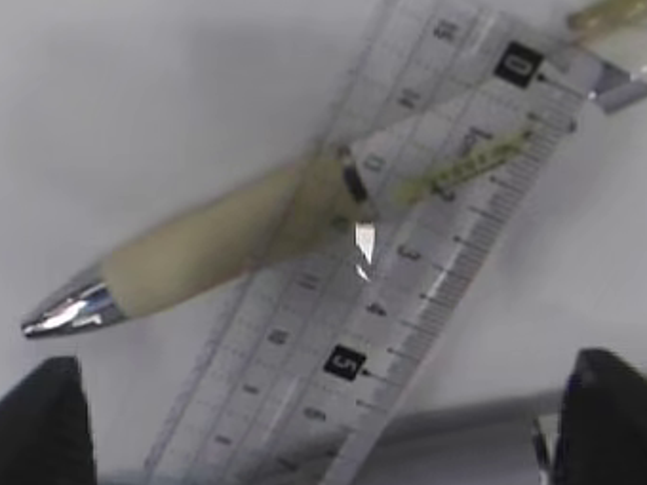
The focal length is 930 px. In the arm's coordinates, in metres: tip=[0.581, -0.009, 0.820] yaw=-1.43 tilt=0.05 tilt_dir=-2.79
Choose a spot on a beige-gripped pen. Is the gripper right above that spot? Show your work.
Beige-gripped pen: at (214, 242)
Where the gripper would land: (317, 321)
Error right in the image ≈ -0.015 m
Error up in the image ≈ 0.011 m
Image right, in the arm's axes = (cos(yaw), sin(yaw)) = (cos(-1.43), sin(-1.43)) = (0.140, -0.990)
Image up, in the arm's axes = (-sin(yaw), cos(yaw)) = (0.990, 0.140)
Move = error right × image right + error up × image up = -0.015 × (0.140, -0.990) + 0.011 × (0.990, 0.140) = (0.009, 0.016) m
Goal = tip + move = (0.581, -0.009) + (0.009, 0.016) = (0.590, 0.007) m
Distance to move = √(0.009² + 0.016²) = 0.018 m
Lined up (within 0.02 m)? 0.018 < 0.02, so yes
